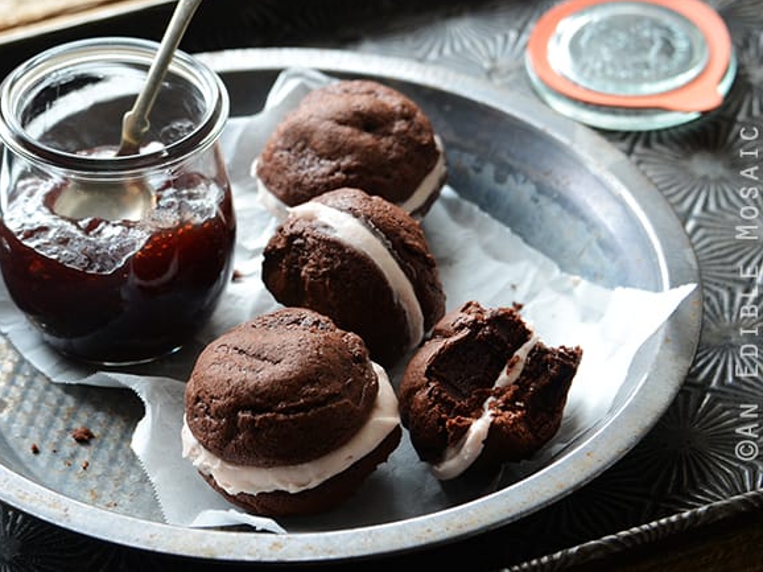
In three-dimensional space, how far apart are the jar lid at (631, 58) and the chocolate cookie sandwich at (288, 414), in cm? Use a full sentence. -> A string stretched from the jar lid at (631, 58) to the chocolate cookie sandwich at (288, 414) would measure 25.8 centimetres.
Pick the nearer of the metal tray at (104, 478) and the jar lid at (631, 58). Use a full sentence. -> In the comparison between the metal tray at (104, 478) and the jar lid at (631, 58), the closer to the camera is the metal tray.
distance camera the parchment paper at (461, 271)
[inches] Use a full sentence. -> The parchment paper at (461, 271) lies at roughly 22.3 inches from the camera.
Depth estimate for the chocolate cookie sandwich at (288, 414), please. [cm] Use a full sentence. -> The distance from the camera to the chocolate cookie sandwich at (288, 414) is 46.8 centimetres.
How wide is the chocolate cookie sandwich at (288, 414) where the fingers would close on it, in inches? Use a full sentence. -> A grasp on the chocolate cookie sandwich at (288, 414) requires a jaw opening of about 2.1 inches.
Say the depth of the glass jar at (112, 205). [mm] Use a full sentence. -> The z-distance from the camera to the glass jar at (112, 205) is 516 millimetres.
